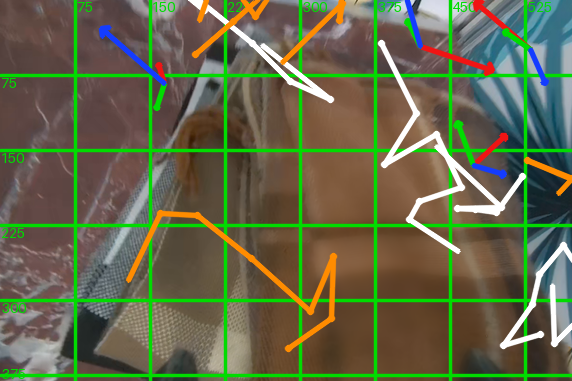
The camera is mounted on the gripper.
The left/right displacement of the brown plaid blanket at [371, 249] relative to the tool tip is 29mm right.
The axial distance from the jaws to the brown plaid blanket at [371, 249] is 110mm.
